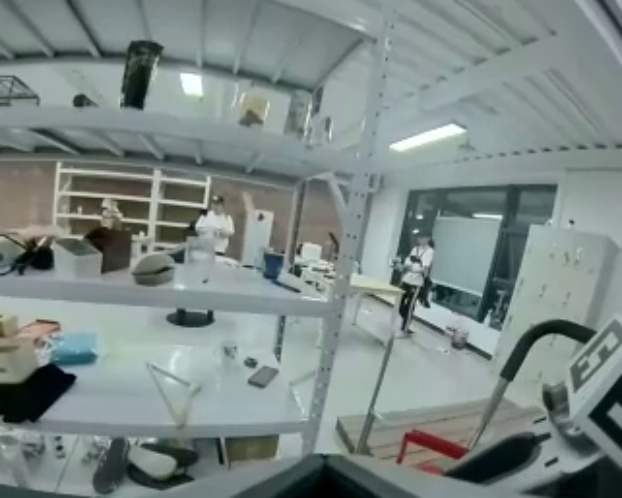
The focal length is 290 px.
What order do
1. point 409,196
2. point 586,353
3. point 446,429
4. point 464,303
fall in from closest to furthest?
point 586,353, point 446,429, point 464,303, point 409,196

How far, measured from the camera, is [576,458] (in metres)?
0.107

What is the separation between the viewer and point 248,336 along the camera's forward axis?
119.29 inches

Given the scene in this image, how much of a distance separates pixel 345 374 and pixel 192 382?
1.827 metres

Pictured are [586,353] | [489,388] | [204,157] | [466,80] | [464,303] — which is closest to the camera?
[586,353]

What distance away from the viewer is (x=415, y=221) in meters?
5.437

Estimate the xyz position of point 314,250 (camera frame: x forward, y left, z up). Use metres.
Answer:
(4.651, -0.061, -0.027)

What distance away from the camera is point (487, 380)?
108.14 inches

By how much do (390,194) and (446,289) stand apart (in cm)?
203.8

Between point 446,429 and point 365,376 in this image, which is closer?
point 446,429

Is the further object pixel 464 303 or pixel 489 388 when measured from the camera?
pixel 464 303

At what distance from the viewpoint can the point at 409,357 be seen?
124.23 inches

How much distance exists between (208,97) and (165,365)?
11.600ft

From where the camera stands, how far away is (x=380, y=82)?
2.724ft

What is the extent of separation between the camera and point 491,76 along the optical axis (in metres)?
2.038

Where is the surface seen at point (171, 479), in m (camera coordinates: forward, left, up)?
(0.852, 0.561, -0.869)

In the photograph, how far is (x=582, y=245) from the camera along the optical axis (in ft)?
7.532

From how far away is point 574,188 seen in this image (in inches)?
110.23

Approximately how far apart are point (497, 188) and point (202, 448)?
494.9cm

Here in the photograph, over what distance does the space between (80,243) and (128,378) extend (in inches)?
20.96

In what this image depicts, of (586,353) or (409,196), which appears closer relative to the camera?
(586,353)

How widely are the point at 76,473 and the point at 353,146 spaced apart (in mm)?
4721

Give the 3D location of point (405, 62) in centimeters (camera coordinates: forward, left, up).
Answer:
(241.7, -81.2, 167.7)
